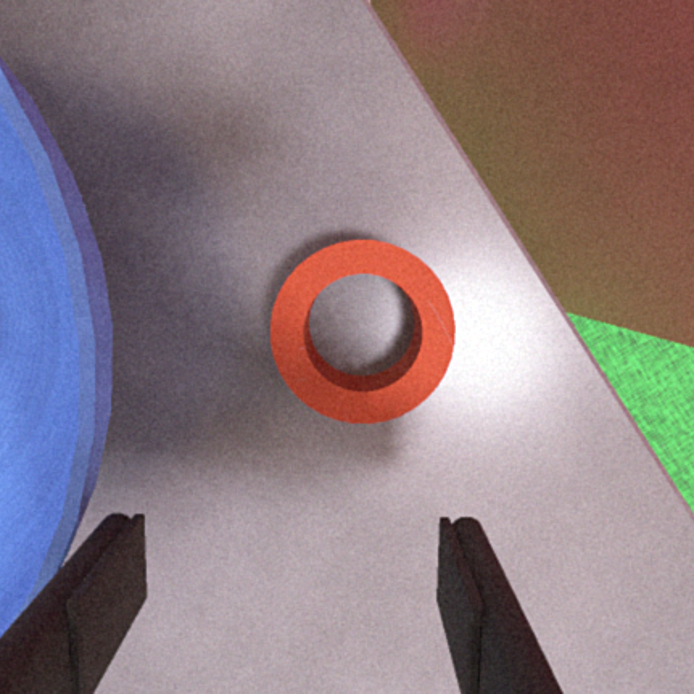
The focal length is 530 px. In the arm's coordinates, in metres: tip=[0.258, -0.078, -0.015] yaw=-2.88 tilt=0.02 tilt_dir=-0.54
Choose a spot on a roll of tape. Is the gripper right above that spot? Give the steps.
Roll of tape: at (387, 384)
Spot straight below the gripper: (311, 459)
Error right in the picture ≈ 0.022 m
Error up in the picture ≈ 0.028 m
Picture right, in the arm's axes = (cos(yaw), sin(yaw)) = (cos(-2.88), sin(-2.88)) = (-0.966, -0.259)
Picture up, in the arm's axes = (-sin(yaw), cos(yaw)) = (0.259, -0.966)
Move = error right × picture right + error up × picture up = 0.022 × (-0.966, -0.259) + 0.028 × (0.259, -0.966) = (-0.014, -0.033) m
Target = tip + move = (0.258, -0.078) + (-0.014, -0.033) = (0.244, -0.111) m
Distance to move = √((-0.014)² + (-0.033)²) = 0.036 m
Lined up (within 0.02 m)? 0.036 ≥ 0.02, so no
